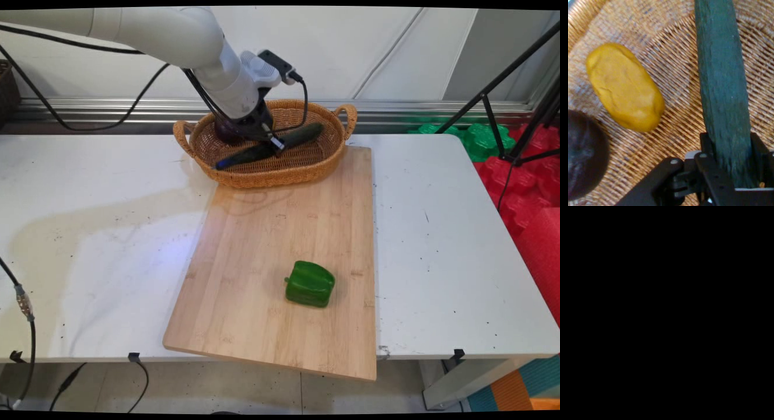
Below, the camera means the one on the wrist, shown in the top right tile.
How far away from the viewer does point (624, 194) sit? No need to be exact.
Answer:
Roughly 27 centimeters.
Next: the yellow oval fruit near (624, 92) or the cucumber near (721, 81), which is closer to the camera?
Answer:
The cucumber.
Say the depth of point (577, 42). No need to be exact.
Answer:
Roughly 26 centimeters.
